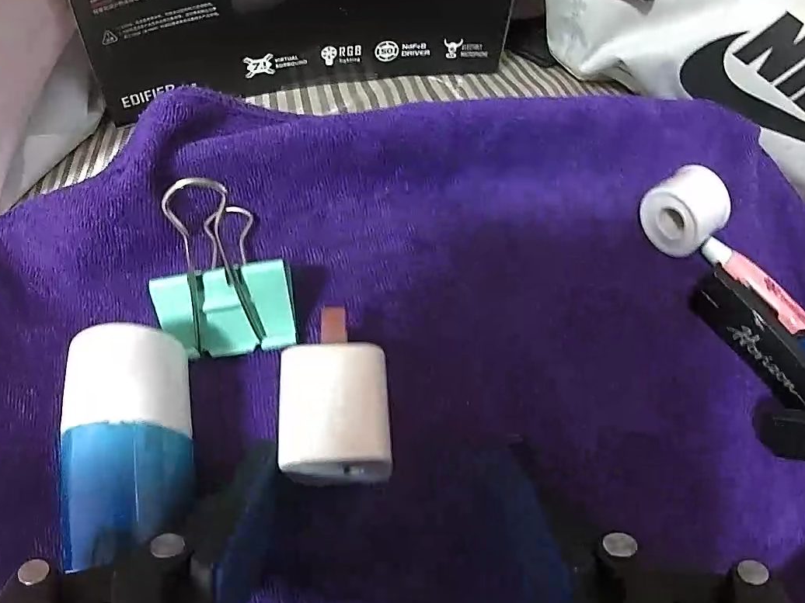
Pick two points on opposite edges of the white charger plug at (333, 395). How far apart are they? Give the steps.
Actual size ≈ 2.6 cm
Edges: (278, 398), (388, 394)
Size in pixels = √((388 - 278)² + (398 - 394)²) = 110 px
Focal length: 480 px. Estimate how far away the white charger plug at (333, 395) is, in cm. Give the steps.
Depth = focal length · actual size / size in pixels = 480 · 2.6 / 110 = 11.3 cm
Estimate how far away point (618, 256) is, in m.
0.165
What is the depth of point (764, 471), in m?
0.125
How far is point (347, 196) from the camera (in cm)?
16.4
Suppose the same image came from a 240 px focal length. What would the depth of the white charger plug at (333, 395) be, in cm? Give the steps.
Depth = focal length · actual size / size in pixels = 240 · 2.6 / 110 = 5.7 cm
